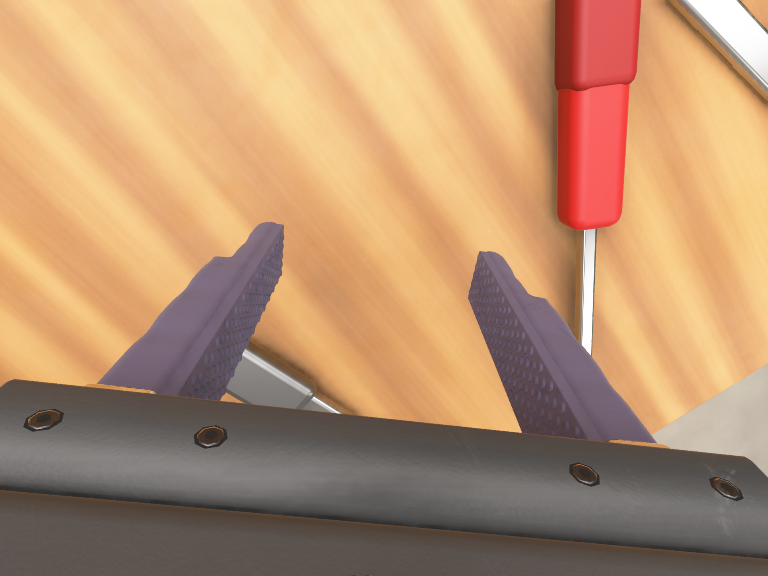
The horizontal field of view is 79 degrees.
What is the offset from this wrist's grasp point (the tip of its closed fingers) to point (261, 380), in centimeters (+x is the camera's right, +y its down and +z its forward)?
(-7.0, 6.6, 6.6)

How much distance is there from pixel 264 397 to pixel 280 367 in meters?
0.02

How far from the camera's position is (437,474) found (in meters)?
0.07

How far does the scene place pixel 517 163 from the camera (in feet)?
0.84

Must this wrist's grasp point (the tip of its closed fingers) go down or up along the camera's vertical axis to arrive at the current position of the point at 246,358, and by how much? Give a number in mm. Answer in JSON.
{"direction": "down", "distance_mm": 52}

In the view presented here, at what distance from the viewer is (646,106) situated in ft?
0.82

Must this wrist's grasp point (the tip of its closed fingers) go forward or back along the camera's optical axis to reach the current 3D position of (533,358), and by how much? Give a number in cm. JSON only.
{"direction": "back", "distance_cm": 7.5}

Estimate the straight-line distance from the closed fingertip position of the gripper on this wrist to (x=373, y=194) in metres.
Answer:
0.06

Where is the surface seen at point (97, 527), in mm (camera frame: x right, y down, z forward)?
(-33, 28, 54)

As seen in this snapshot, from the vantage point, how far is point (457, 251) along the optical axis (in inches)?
10.65

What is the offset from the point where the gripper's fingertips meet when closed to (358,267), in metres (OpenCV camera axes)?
(-0.013, 0.000, 0.061)

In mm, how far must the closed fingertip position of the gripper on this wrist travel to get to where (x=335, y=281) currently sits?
69

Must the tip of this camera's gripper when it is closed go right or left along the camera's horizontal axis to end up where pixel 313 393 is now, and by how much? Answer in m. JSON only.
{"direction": "left", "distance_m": 0.041}

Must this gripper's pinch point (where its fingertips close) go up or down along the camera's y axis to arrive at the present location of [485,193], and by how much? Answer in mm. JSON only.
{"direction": "up", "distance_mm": 42}

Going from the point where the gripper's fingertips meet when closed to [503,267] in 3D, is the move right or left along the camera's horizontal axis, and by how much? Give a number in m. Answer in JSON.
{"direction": "right", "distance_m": 0.051}

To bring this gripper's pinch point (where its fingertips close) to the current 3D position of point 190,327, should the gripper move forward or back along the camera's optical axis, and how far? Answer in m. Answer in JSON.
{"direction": "back", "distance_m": 0.093}

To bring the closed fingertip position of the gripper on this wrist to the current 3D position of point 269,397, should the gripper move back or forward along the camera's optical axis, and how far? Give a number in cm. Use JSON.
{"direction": "forward", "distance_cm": 7.1}

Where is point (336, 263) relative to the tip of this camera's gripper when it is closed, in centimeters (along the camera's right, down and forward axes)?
(-2.5, -0.3, 5.9)

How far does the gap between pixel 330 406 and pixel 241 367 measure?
6.1 cm
